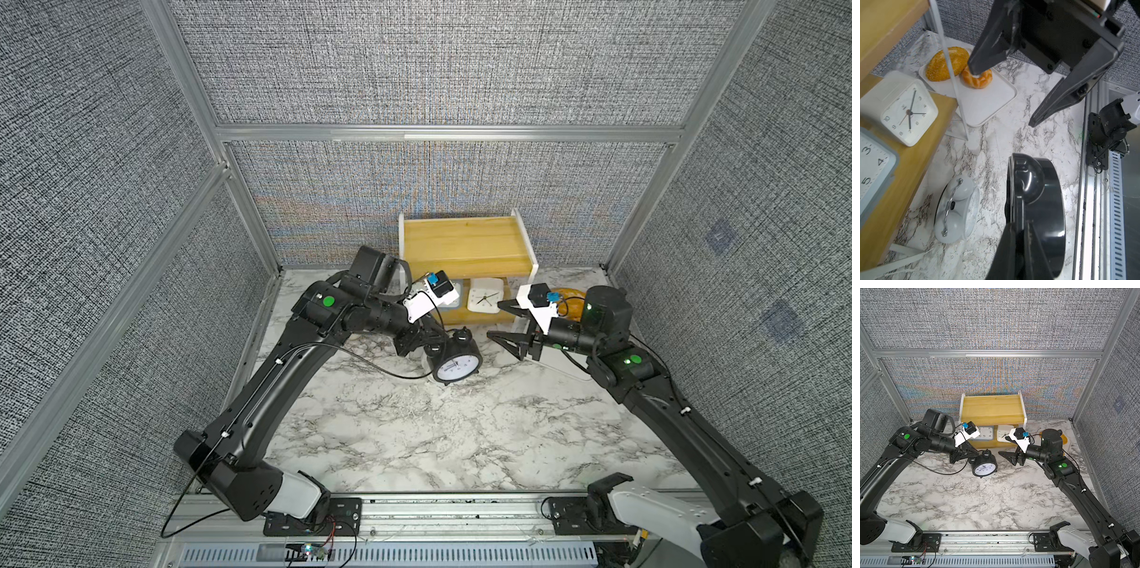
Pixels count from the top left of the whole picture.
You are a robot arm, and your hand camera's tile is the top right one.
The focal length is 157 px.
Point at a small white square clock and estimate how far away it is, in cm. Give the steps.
Position in the image: (904, 111)
Opposite edges: (883, 129), (917, 79)
Size in the image = √((917 − 883)² + (129 − 79)²) = 60 px
Real size ≈ 8.4 cm
Depth = focal length × real size / size in the image = 157 × 8.4 / 60 = 22.0 cm
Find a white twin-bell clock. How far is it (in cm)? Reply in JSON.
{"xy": [957, 211], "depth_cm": 28.4}
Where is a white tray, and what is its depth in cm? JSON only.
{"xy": [993, 101], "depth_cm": 53.7}
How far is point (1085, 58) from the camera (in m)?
0.122
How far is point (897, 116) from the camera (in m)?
0.224
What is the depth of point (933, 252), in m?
0.343
